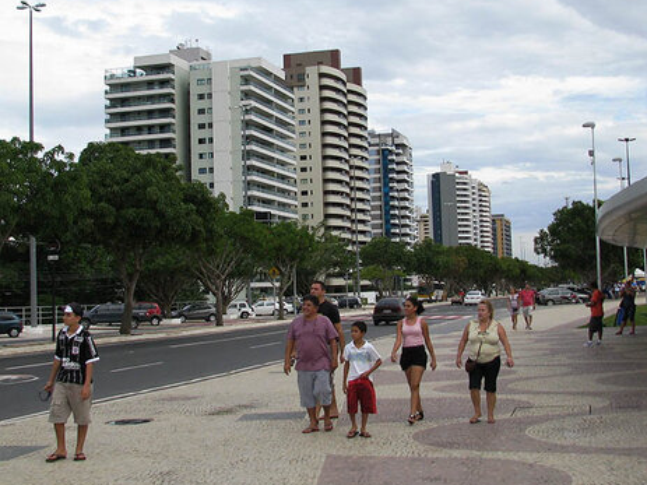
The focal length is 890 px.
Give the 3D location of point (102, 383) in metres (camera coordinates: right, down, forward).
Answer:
(-4.53, 2.89, 18.33)

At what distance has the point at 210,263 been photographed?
5543 centimetres

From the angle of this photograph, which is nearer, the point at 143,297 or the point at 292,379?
the point at 292,379

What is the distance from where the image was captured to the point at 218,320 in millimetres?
53891

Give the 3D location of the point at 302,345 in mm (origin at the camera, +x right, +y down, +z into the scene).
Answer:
(-249, 1221, 10581)

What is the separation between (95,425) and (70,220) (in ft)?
67.6

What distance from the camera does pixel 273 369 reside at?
820 inches

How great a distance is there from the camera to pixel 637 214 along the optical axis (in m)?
19.7

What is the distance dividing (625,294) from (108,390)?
19.0 meters

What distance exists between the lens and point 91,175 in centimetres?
3805

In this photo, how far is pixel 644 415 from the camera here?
11408 millimetres

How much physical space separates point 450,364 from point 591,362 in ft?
9.98

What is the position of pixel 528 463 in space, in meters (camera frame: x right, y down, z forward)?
(1.96, 2.10, 8.60)

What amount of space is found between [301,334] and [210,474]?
100.0 inches

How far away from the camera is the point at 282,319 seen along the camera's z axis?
62656 millimetres

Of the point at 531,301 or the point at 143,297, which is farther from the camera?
the point at 143,297

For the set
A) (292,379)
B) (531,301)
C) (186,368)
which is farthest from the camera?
(531,301)

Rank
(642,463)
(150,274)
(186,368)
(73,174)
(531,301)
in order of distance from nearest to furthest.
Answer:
(642,463), (186,368), (73,174), (531,301), (150,274)

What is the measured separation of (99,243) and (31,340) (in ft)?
18.0

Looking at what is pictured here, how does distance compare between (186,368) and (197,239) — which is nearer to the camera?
(186,368)

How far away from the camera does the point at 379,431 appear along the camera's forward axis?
10.8 metres

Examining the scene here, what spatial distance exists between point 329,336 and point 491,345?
2.09 meters

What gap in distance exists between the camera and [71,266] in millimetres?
73716
